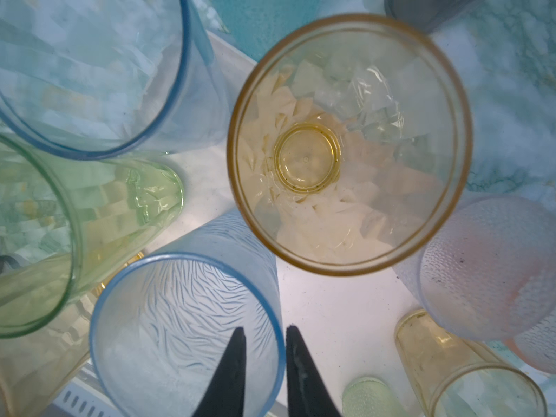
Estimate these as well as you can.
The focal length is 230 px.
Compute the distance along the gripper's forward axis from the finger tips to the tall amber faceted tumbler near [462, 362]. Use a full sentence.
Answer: Projected onto the approach axis, the distance from the fingertips to the tall amber faceted tumbler near [462, 362] comes to 3.7 centimetres.
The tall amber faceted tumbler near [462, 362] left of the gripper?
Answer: no
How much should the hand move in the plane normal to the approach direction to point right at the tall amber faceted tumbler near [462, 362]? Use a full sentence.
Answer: In the end effector's frame, pointing the fingers straight at the tall amber faceted tumbler near [462, 362] calls for a shift of 13.8 centimetres right and 7.9 centimetres down.
